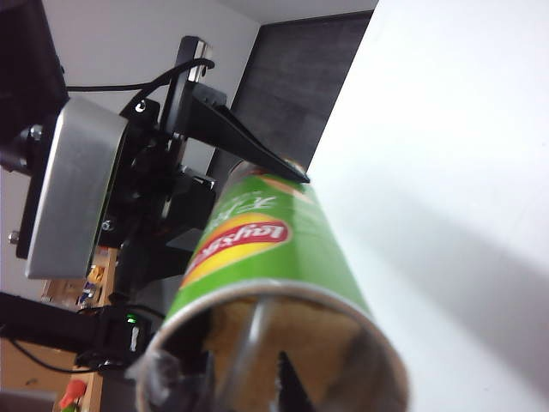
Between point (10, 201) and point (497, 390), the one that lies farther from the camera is point (10, 201).
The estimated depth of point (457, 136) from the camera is 0.356 m.
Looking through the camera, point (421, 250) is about 0.356 m away.
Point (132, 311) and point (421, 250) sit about 0.419 m from each other.
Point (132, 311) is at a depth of 0.569 m.
